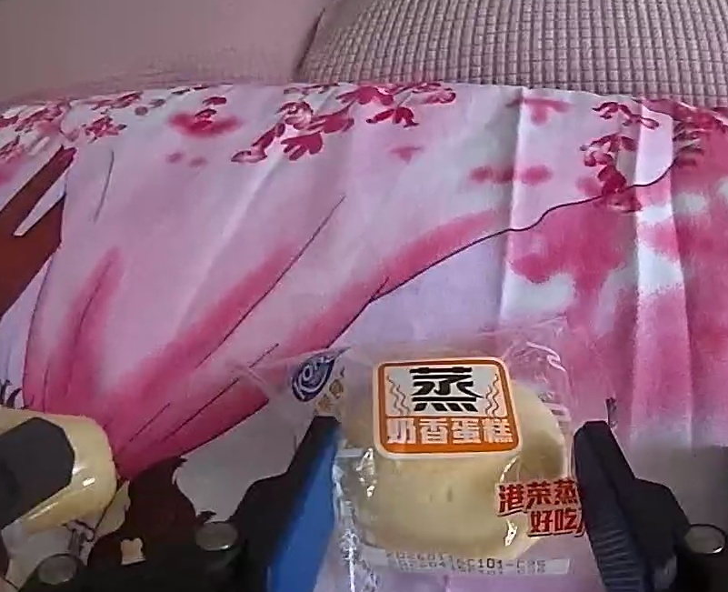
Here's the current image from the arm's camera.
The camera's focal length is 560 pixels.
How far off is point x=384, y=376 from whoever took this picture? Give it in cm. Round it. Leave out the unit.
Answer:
13
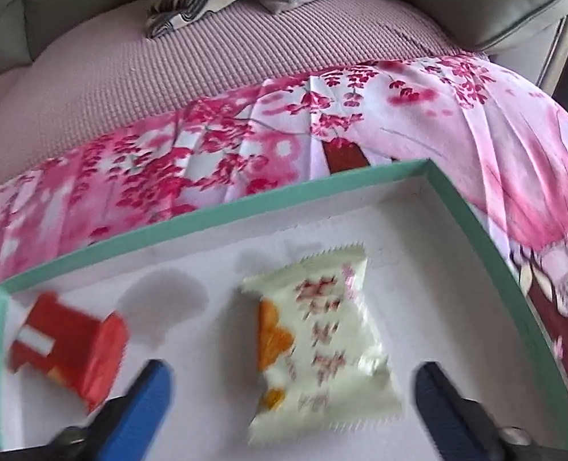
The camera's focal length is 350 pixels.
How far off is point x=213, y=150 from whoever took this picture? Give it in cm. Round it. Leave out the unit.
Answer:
26
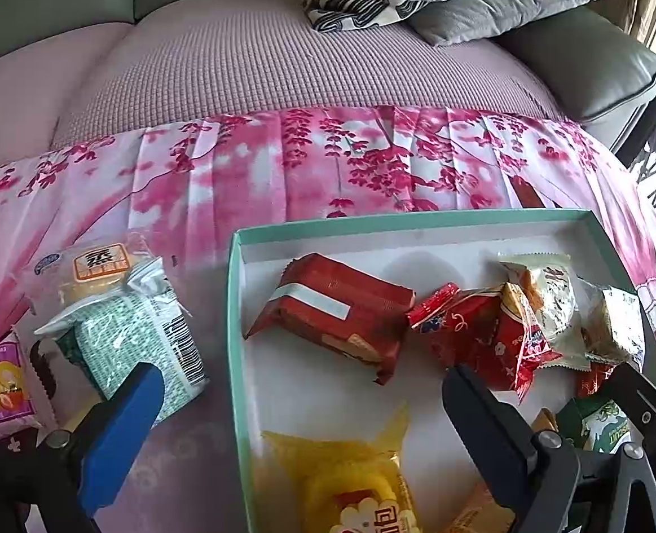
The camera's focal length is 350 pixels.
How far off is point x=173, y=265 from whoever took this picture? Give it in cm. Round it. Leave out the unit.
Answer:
20
